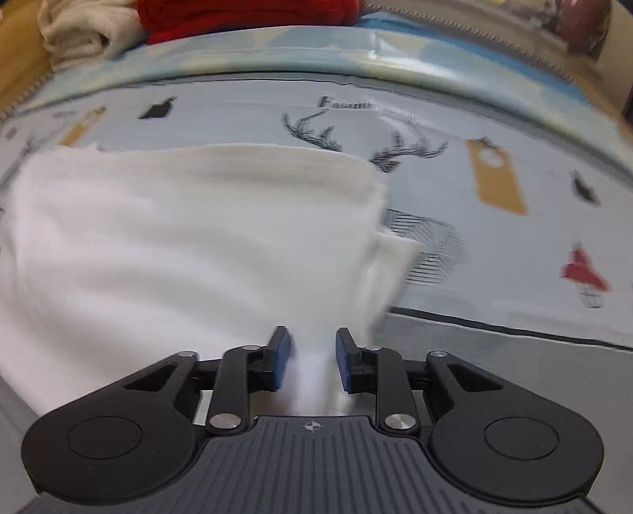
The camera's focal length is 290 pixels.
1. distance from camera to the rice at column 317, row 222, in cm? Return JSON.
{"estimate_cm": null}
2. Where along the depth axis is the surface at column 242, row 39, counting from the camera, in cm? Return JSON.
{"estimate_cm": 50.2}
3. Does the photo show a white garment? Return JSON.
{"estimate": true}
